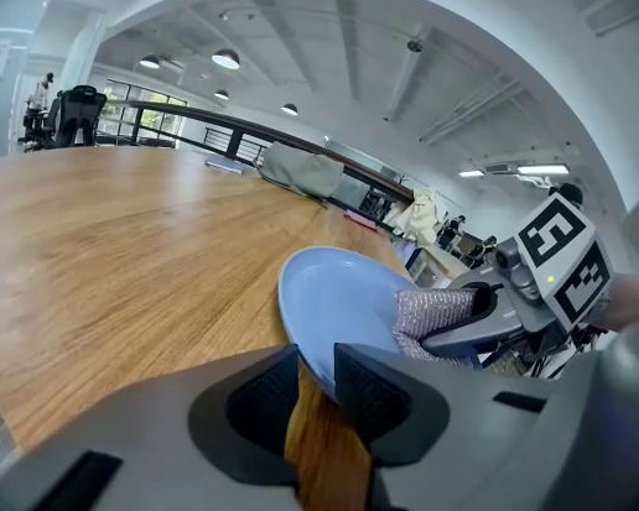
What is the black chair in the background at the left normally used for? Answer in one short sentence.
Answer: It is normally used for sitting on, such as at a desk.
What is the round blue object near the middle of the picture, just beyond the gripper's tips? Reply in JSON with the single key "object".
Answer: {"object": "plate"}
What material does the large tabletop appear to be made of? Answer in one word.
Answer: Wood
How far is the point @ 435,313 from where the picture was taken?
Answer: around 16.5 cm
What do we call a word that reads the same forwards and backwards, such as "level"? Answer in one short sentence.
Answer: It is called a palindrome.
